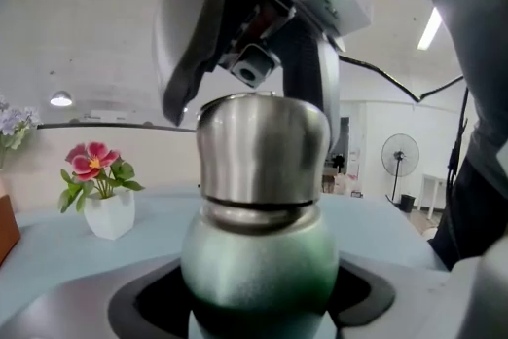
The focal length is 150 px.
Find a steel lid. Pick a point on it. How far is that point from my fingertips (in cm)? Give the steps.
Where the fingertips would meet: pixel (263, 249), depth: about 11.0 cm
Steel lid: pixel (260, 154), depth: about 6.1 cm
Forward = object depth - fingertip depth = 6.1 - 11.0 = -4.9 cm
Right of the fingertips: about -0.5 cm
Down from the fingertips: about -6.5 cm
Total distance = sqrt(forward^2 + right^2 + down^2) = sqrt((-4.9)^2 + (-0.5)^2 + (-6.5)^2) = 8.2 cm
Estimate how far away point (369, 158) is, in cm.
235.1
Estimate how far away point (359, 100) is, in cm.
229.7
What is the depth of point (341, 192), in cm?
284.3
